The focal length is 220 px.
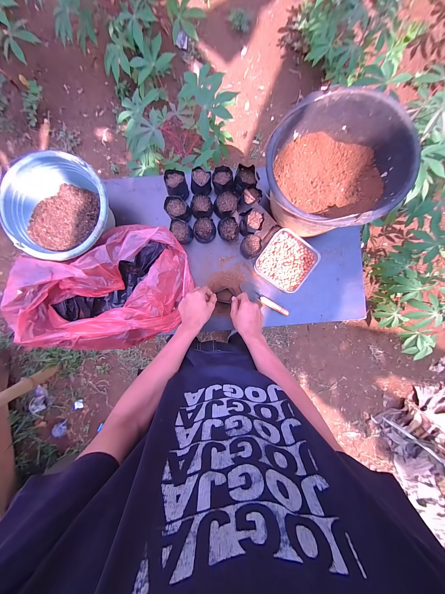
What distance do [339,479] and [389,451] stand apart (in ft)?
6.15

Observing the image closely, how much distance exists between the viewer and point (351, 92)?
1.499ft

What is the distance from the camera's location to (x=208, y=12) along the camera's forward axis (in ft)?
4.41

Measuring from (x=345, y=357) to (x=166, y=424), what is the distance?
4.938 ft

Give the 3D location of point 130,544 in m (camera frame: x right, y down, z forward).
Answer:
(-0.072, 0.193, 0.171)

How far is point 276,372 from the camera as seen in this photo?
452 mm

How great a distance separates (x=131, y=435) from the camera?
0.34 m

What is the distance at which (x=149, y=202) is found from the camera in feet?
2.26

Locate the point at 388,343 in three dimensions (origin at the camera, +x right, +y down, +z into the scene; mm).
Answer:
(1134, 314, 1496)

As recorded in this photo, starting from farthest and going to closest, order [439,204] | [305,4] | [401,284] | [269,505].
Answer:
[305,4], [401,284], [439,204], [269,505]

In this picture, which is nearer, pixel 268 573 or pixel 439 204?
pixel 268 573

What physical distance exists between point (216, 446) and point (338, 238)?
657 millimetres

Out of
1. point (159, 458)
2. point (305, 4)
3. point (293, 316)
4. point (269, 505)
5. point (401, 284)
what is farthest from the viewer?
point (305, 4)

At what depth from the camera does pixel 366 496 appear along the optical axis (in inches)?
8.64

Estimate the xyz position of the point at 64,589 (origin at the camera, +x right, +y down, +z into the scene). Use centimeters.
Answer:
(-10.8, 19.9, 15.0)

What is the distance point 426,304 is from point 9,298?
5.251 feet

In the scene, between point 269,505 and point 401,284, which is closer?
point 269,505

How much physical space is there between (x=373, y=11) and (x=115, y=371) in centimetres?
240.5

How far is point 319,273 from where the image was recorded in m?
0.68

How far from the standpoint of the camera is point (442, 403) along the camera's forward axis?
1.56m

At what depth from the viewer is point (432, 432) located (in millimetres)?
1538

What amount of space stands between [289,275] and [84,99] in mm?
1820

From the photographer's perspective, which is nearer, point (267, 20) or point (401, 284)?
point (401, 284)
